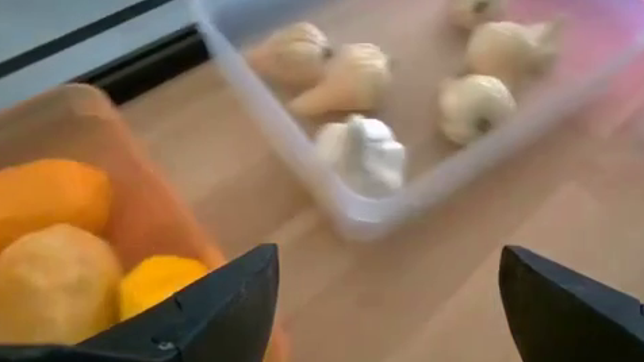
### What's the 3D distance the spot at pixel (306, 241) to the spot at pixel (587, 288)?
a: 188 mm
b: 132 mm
a: 188 mm

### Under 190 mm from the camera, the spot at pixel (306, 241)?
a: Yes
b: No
b: No

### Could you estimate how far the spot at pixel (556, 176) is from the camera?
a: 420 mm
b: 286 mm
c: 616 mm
b: 286 mm

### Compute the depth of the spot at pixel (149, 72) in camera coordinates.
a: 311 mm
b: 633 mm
a: 311 mm

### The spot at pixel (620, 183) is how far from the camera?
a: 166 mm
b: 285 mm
b: 285 mm

